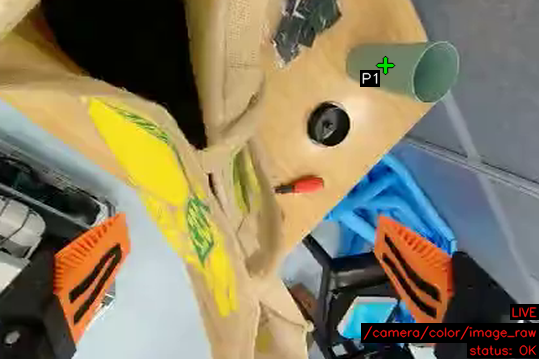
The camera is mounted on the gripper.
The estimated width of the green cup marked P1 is 7.9 cm.
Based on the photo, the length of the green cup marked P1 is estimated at 17.1 cm.
